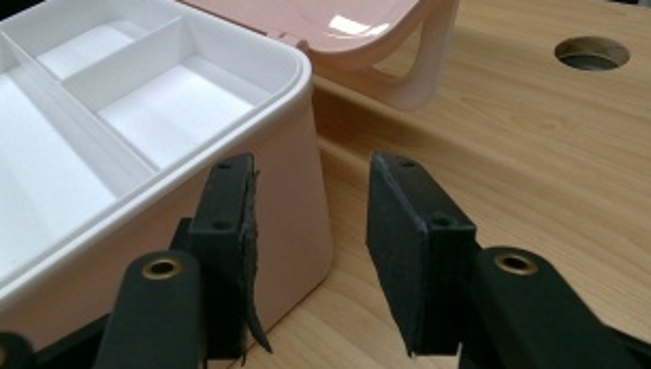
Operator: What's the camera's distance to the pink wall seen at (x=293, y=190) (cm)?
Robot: 20.5
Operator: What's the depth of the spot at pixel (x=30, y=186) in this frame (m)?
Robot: 0.192
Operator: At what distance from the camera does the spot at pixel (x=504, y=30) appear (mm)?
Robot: 418
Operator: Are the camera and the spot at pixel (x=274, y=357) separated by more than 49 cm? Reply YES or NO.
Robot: NO
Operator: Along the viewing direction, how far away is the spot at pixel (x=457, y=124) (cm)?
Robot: 34.2
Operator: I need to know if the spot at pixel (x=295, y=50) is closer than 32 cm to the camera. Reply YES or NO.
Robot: YES
